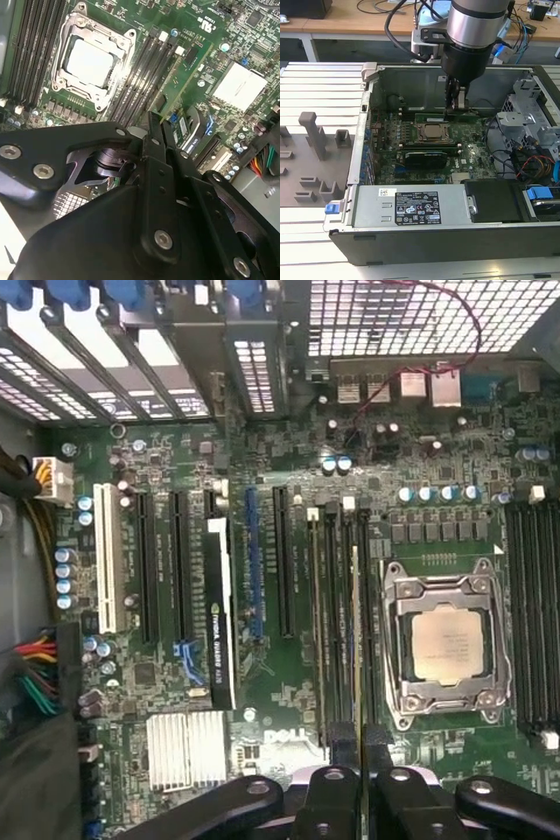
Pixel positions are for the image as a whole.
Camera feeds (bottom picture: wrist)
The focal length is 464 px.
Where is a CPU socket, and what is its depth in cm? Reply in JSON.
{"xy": [441, 643], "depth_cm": 27.9}
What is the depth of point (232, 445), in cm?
21.7
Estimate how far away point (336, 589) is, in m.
0.282
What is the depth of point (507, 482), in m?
0.291
